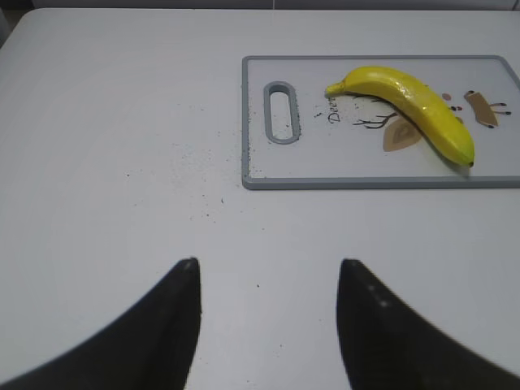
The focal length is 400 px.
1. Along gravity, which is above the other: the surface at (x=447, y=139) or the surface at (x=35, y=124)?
The surface at (x=447, y=139) is higher.
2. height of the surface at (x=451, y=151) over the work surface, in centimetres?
It's 2.2 centimeters up.
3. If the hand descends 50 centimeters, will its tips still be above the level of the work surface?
No.
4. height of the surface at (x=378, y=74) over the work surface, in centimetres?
It's 3.4 centimeters up.
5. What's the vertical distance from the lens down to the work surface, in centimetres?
It's 33.0 centimeters up.
